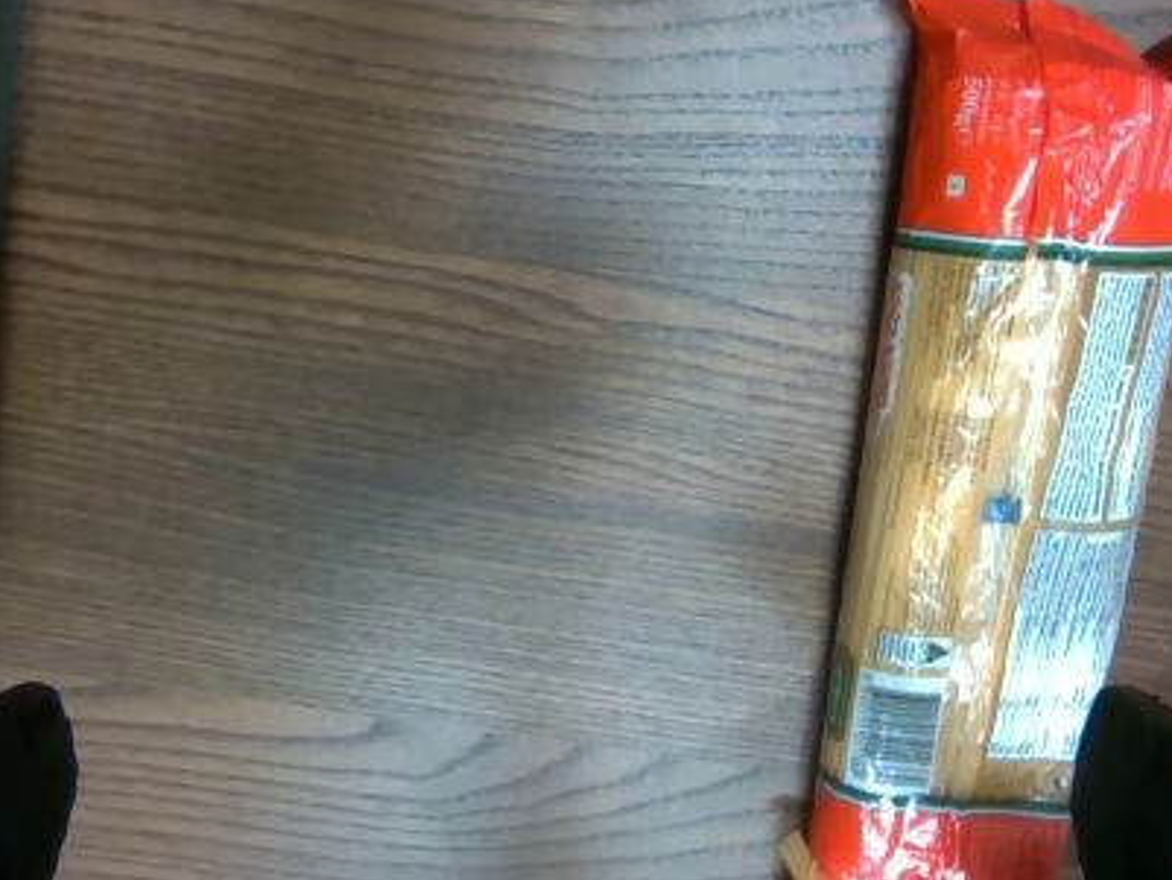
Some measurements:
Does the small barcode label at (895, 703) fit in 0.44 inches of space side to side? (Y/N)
N
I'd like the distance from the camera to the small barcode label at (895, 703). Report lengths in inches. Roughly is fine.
Its depth is about 12 inches.
